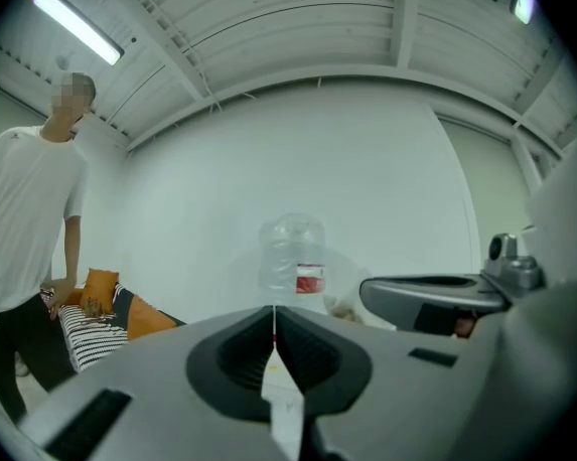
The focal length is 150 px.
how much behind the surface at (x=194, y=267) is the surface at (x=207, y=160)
220 mm
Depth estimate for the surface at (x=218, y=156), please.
1113 mm
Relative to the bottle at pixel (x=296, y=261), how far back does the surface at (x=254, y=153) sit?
535 mm
